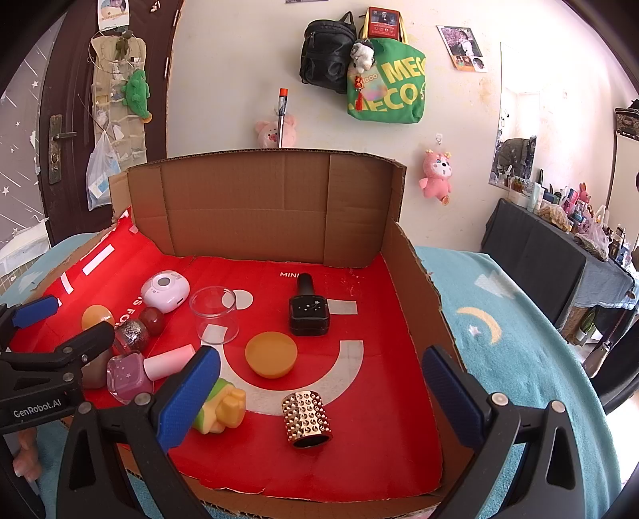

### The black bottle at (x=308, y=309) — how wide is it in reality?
1.3 inches

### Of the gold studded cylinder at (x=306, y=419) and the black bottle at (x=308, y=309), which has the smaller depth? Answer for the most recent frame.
the gold studded cylinder

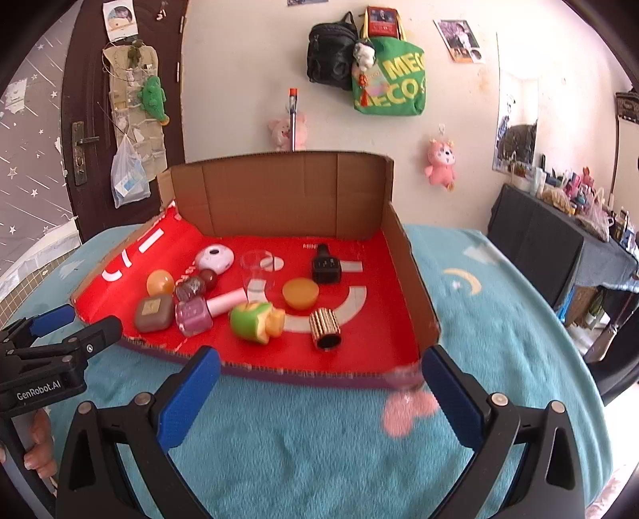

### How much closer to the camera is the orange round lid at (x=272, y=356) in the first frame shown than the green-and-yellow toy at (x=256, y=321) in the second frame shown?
1.1 inches

